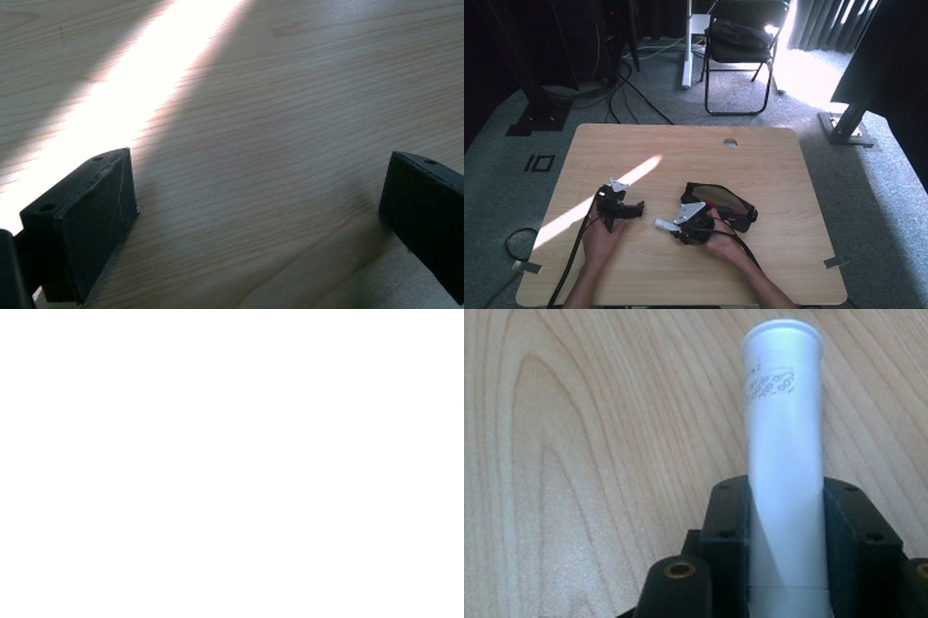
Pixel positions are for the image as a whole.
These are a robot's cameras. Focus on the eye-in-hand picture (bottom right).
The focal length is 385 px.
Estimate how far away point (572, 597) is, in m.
0.103
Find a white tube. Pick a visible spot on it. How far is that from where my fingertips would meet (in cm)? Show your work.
Where the fingertips would meet: pixel (776, 516), depth ≈ 11.2 cm
White tube: pixel (782, 442), depth ≈ 9.6 cm
Ahead = object depth - fingertip depth = 9.6 - 11.2 = -1.6 cm
Right of the fingertips ≈ 0.0 cm
Down from the fingertips ≈ -1.9 cm
Total distance = √(ahead² + right² + down²) = √((-1.6)² + 0.0² + (-1.9)²) = 2.5 cm
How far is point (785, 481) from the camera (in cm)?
9.3
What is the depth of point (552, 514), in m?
0.112
